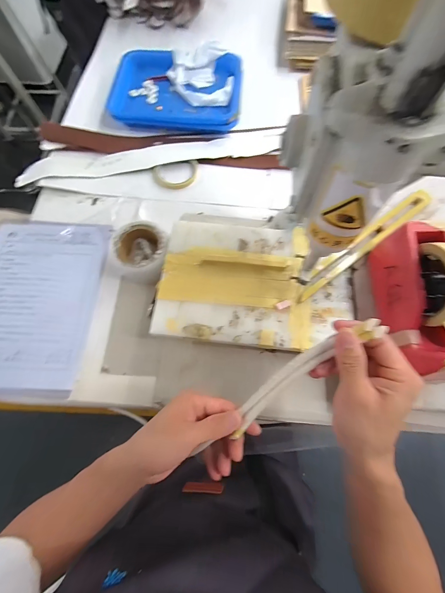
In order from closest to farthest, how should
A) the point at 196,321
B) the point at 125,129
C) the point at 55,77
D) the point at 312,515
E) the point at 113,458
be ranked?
the point at 113,458, the point at 196,321, the point at 312,515, the point at 125,129, the point at 55,77

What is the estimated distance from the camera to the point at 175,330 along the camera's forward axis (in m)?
0.39

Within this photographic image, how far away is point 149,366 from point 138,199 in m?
0.33

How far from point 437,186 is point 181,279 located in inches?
19.02

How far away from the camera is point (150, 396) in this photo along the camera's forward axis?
419mm

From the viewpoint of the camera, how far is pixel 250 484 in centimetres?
45.7

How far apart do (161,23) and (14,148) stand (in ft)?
3.64

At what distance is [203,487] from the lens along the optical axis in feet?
1.43

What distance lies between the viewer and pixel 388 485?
0.24 m

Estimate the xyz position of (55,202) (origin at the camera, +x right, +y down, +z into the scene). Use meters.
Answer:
(-0.324, -0.182, 0.538)

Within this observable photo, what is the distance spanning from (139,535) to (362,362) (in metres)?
0.32

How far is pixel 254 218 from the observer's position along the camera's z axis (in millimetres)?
538

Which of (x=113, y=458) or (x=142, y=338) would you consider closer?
(x=113, y=458)

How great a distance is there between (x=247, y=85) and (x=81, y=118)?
44.5 cm

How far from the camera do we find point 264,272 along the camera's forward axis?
1.395ft

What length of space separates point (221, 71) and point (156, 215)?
40.4cm

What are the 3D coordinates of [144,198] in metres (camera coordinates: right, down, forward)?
(-0.155, -0.195, 0.547)

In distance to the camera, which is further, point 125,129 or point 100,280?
point 125,129

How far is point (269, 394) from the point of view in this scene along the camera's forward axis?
0.902 feet

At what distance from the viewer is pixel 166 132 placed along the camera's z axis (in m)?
0.60

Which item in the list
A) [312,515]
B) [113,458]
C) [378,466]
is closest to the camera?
[378,466]

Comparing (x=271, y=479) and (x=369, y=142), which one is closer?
(x=369, y=142)

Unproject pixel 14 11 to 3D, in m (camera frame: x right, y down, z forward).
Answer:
(-0.905, -1.240, 1.214)
